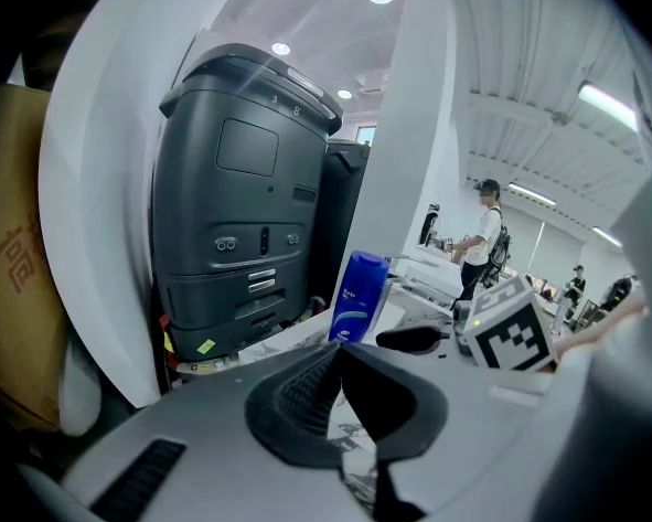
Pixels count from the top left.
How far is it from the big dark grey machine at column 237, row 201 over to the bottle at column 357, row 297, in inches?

14.7

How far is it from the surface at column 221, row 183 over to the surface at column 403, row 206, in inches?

21.5

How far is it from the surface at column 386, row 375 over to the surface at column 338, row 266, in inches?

32.0

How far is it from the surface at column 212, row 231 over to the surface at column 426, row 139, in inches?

27.5

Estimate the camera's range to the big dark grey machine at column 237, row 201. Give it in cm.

38.2

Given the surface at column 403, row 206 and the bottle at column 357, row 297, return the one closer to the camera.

bottle at column 357, row 297

